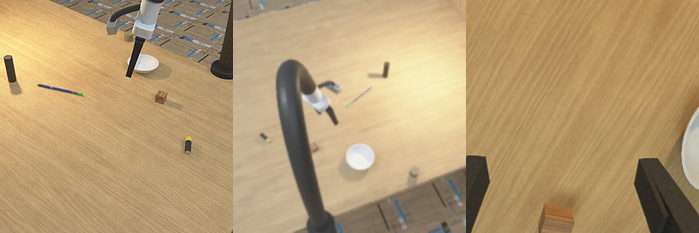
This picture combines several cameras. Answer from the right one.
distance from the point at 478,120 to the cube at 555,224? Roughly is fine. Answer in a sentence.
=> My estimate is 107 millimeters.
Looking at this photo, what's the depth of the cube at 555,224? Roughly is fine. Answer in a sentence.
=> Its depth is about 201 millimeters.
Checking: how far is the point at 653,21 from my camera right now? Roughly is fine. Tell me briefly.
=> Approximately 208 millimeters.
